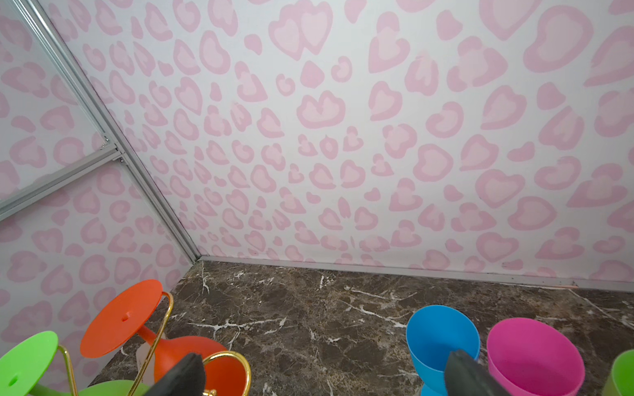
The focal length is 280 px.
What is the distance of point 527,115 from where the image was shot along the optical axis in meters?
0.415

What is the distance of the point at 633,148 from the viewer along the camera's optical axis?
385 mm

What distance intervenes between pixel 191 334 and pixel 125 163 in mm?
476

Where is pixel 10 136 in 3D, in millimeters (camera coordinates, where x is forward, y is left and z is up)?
(606, 654, 123)

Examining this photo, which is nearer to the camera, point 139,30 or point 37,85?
point 139,30

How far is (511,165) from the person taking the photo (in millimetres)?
457

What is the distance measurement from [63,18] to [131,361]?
2.463 ft

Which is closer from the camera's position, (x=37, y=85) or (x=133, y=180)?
(x=37, y=85)

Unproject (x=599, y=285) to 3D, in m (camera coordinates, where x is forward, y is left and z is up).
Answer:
(0.483, -0.517, -0.149)

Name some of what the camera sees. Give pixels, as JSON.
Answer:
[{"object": "pink glass", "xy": [536, 358]}, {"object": "blue glass", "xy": [440, 346]}]

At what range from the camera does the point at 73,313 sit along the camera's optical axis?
68.3 centimetres

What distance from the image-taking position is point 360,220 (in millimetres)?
637

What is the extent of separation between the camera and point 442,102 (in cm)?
45.1

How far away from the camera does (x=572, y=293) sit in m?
0.478

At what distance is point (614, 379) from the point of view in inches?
10.46

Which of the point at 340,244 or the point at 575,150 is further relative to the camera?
the point at 340,244

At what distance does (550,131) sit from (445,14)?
0.752 ft

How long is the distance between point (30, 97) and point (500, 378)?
988mm
